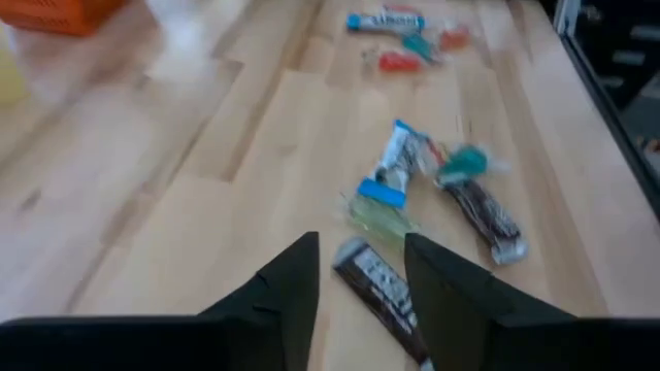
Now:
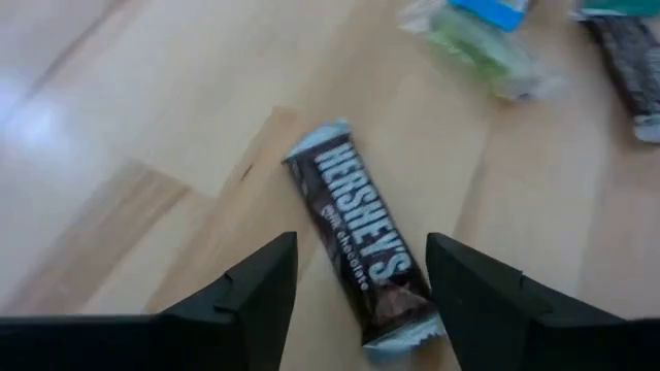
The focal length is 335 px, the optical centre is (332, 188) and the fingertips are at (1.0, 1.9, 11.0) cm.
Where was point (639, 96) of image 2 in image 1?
[488, 234]
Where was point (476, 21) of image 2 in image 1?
[378, 205]
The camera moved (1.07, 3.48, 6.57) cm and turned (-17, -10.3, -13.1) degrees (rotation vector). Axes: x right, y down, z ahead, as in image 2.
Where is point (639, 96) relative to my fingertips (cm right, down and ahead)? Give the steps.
Match in image 1: (488, 234)
Lens distortion: small
Corrected for the turn = (488, 234) rotated by (17, 10.3, 13.1) degrees = (561, 179)
Disparity in y = 179 - 96 = 83 px
Pixels from centre = 179 - 188 = -9 px
Depth = (focal length · move down - pixels from centre · move ahead) / disparity = (335 · 3.48 - (-9) · 6.57) / 83 = (1165.8 - (-59.13)) / 83 = 1224.93 / 83 = 14.8 cm
Right of the camera = (x - centre x) · depth / focal length = (639 - 332) · 14.8 / 335 = 13.6 cm
Down from the camera = (y - centre y) · depth / focal length = (96 - 188) · 14.8 / 335 = -4.1 cm
Offset = (right, down, depth) - fingertips = (13.6, -4.1, 14.8) - (1.0, 1.9, 11.0) = (12.6, -6.0, 3.8) cm
Would the fingertips close on that exact spot? no
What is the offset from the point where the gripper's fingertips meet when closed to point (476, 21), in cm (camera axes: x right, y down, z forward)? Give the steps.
Match in image 1: (378, 205)
Lens distortion: small
Corrected for the turn = (378, 205) rotated by (17, 10.3, 13.1) degrees = (450, 121)
Disparity in y = 121 - 21 = 100 px
Pixels from centre = 121 - 188 = -67 px
Depth = (focal length · move down - pixels from centre · move ahead) / disparity = (335 · 3.48 - (-67) · 6.57) / 100 = (1165.8 - (-440.19)) / 100 = 1605.99 / 100 = 16.1 cm
Right of the camera ≈ 7.0 cm
Down from the camera ≈ -8.2 cm
Offset = (right, down, depth) - fingertips = (7.0, -8.2, 16.1) - (1.0, 1.9, 11.0) = (6.0, -10.1, 5.1) cm
Would the fingertips close on that exact spot? no
